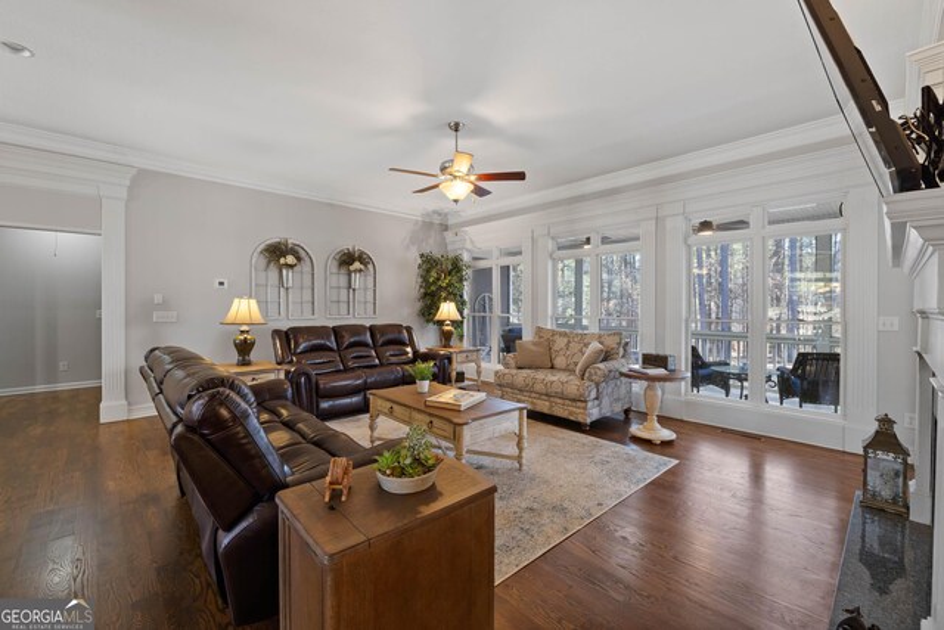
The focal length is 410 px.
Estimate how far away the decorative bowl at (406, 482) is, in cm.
134.0
